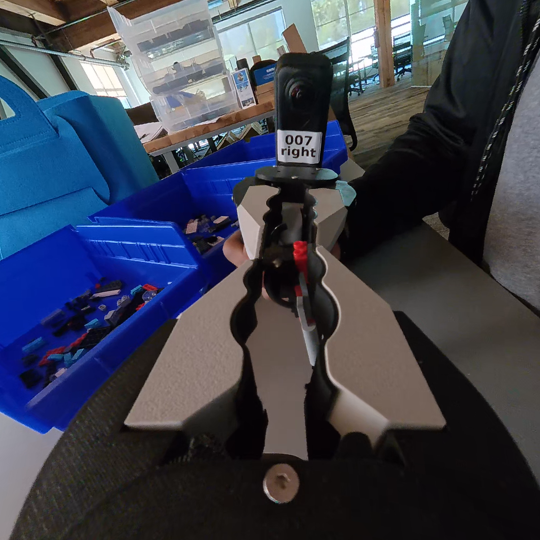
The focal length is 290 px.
Question: What is the Euclidean distance between the white label at <298, 149> and the grey tabletop at <440, 286>?
A: 113.7 cm B: 18.7 cm C: 62.3 cm D: 34.1 cm
Answer: B

Question: Can you tell me whether the surface at <196, 179> or the surface at <232, 242> is closer to the camera?
A: the surface at <196, 179> B: the surface at <232, 242>
Answer: B

Question: Estimate the camera's range to the white label at <298, 149>.
A: 49.6 cm B: 26.9 cm
Answer: B

Question: How far is the surface at <445, 38> to the surface at <306, 328>?
A: 1075.3 cm B: 1774.0 cm C: 651.8 cm
Answer: C

Question: Let me know the depth of the surface at <306, 328>.
A: 8.2 cm B: 45.5 cm C: 14.5 cm D: 25.7 cm
Answer: C

